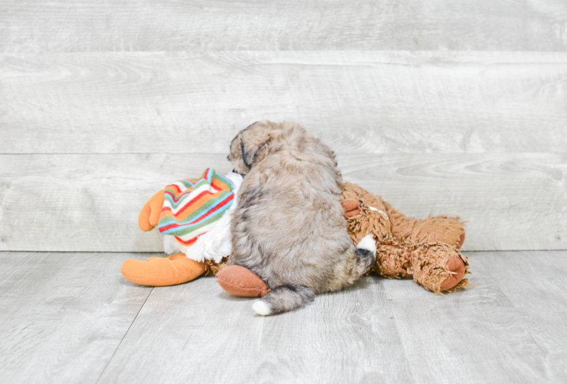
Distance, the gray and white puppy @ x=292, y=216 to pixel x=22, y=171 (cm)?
Best guess: 45.9 cm.
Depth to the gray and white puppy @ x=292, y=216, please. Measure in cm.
Maybe 84.7 cm.
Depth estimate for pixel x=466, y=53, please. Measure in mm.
Close to 996 mm.
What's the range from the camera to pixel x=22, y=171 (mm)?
1023 mm, roughly.
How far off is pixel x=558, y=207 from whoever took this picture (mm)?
Close to 1046 mm.
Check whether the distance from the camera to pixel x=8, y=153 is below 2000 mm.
Yes
